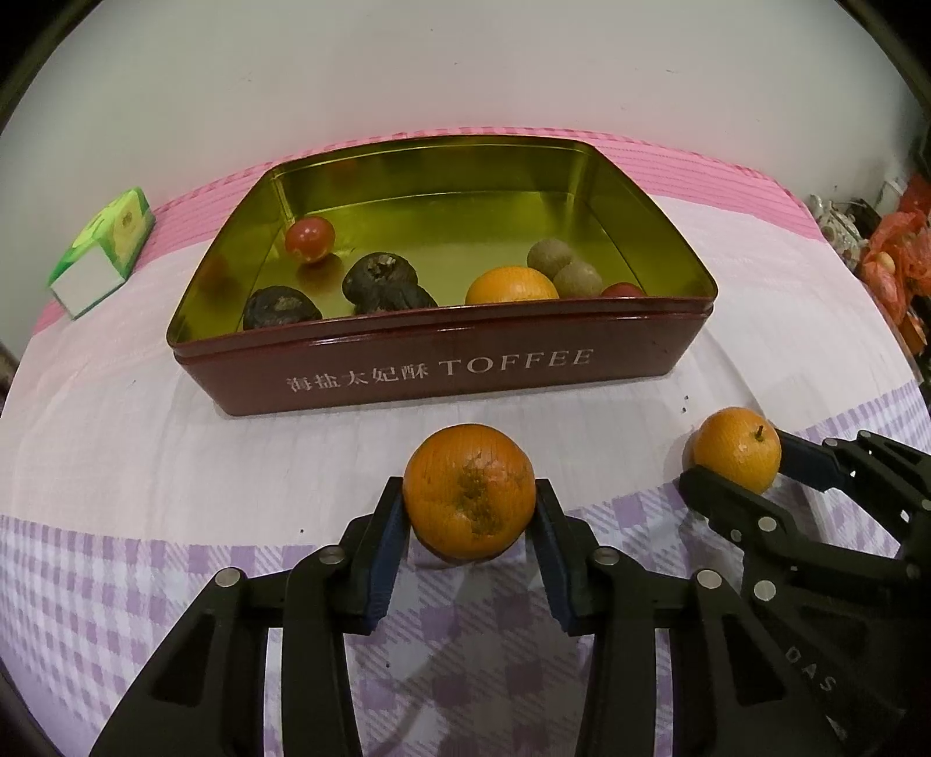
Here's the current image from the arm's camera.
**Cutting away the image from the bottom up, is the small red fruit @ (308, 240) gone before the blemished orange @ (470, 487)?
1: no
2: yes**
1

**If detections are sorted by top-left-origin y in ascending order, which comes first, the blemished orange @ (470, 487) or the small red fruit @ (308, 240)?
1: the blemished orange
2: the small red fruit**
2

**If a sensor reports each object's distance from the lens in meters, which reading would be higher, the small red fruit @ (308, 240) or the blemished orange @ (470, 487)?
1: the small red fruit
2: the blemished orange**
1

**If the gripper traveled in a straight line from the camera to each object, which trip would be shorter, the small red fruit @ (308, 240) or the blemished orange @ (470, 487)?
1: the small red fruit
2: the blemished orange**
2

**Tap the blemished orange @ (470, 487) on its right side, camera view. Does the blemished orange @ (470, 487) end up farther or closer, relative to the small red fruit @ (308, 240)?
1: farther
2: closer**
2

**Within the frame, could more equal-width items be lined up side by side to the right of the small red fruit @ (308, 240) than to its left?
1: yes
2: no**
1

